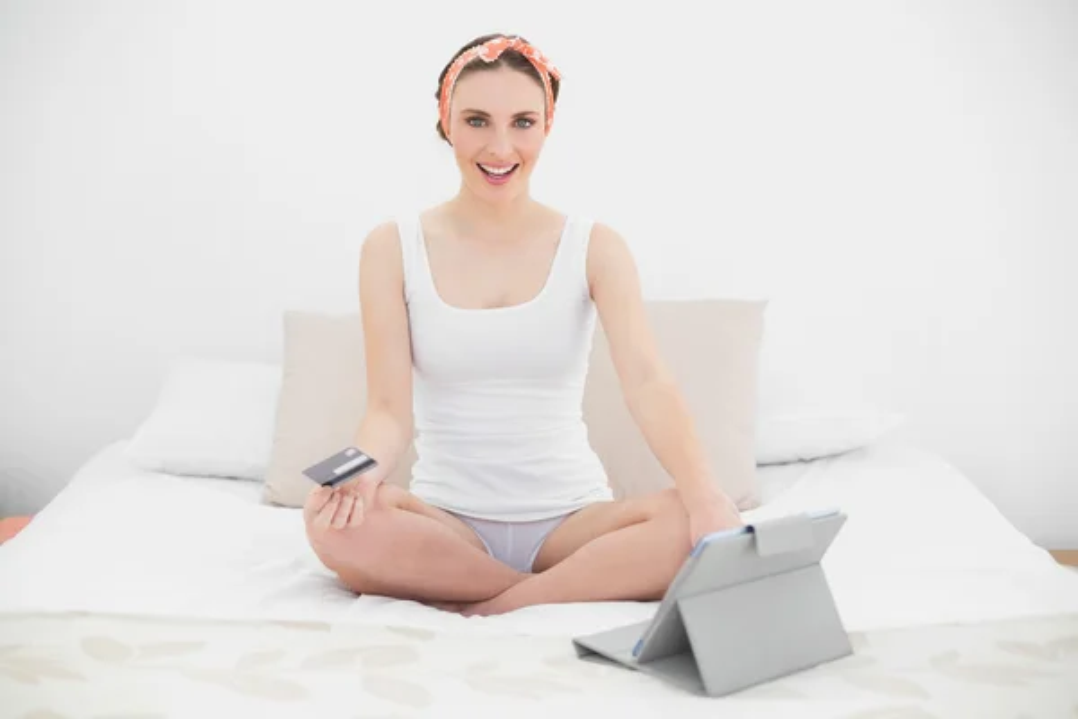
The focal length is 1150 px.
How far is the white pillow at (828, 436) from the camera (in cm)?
242.2
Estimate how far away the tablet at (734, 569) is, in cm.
130.6
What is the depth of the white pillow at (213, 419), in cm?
240.6
